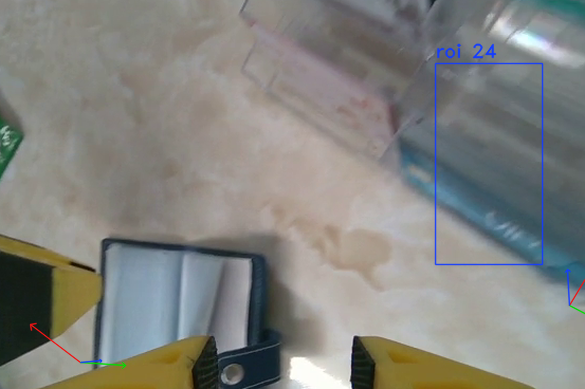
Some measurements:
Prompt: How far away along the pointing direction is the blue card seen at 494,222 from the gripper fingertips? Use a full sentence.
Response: Only counting the approach direction, the blue card seen at 494,222 is forward of the fingertip plane by 0.085 meters.

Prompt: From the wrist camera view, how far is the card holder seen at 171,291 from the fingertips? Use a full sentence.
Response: The distance separating the card holder seen at 171,291 from the fingertips is 0.197 meters.

